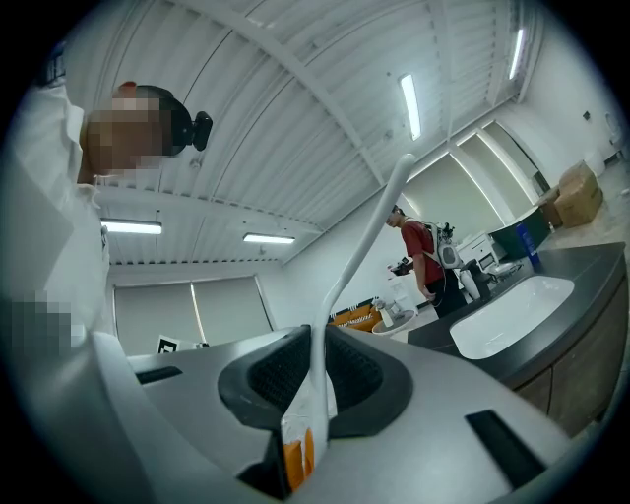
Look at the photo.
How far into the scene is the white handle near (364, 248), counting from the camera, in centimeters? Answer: 10.6 centimeters.
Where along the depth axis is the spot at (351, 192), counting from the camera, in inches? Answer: 128.0 inches.
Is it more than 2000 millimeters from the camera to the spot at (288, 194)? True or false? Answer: True.
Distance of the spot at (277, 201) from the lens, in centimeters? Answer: 252.7 centimeters.
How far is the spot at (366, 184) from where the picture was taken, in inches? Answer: 124.9 inches.
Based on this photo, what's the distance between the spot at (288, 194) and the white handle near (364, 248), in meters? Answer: 2.668 meters.
